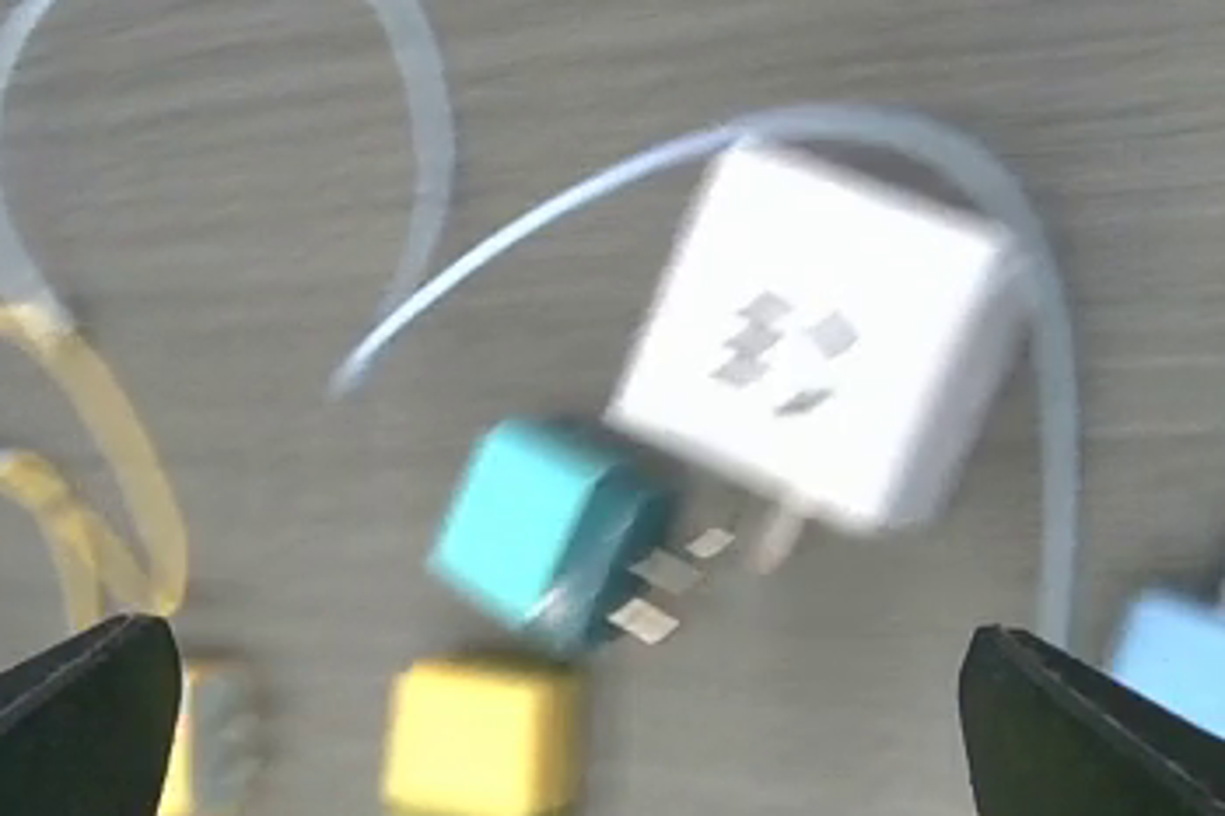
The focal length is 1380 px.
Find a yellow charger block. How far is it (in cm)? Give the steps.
Location: (484, 733)
Edges: (386, 751), (577, 770)
Apparent size = sqrt((577 - 386)^2 + (770 - 751)^2) = 192 px
Physical size ≈ 4.7 cm
Distance = focal length * physical size / apparent size = 1380 * 4.7 / 192 = 33.8 cm
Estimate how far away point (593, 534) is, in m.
0.312
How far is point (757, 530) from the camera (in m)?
0.322
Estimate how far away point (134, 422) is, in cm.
40.3
